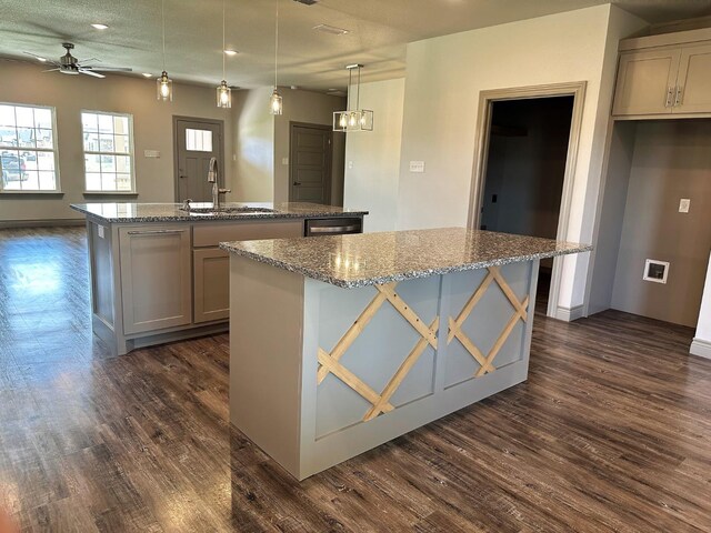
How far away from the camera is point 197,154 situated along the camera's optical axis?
9.89m

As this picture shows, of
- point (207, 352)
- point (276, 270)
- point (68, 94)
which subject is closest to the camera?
point (276, 270)

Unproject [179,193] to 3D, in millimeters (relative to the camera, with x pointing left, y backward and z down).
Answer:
(3522, -9781, -1455)

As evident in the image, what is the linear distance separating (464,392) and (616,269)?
2.97m

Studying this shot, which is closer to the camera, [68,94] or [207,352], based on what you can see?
[207,352]

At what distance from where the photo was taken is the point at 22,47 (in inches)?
261

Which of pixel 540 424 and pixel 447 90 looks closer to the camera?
pixel 540 424

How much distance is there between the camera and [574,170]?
4246 millimetres

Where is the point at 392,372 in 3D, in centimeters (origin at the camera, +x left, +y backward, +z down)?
(-18, -230, 50)

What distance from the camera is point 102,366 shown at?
3076 millimetres

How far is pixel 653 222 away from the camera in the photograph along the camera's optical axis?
4582mm

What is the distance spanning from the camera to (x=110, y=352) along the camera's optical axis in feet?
10.8

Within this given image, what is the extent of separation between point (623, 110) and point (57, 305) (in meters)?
5.15

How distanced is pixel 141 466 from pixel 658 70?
4532 millimetres

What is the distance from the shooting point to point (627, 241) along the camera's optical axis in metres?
4.77

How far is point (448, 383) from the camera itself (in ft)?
8.59

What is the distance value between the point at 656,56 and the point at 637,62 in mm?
140

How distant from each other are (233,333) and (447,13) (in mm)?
3576

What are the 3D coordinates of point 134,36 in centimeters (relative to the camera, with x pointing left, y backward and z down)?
(258, -571, -269)

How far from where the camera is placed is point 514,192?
643 centimetres

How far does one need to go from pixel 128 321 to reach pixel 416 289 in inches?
80.3

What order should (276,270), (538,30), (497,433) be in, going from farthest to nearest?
1. (538,30)
2. (497,433)
3. (276,270)

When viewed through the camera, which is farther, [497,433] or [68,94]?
[68,94]
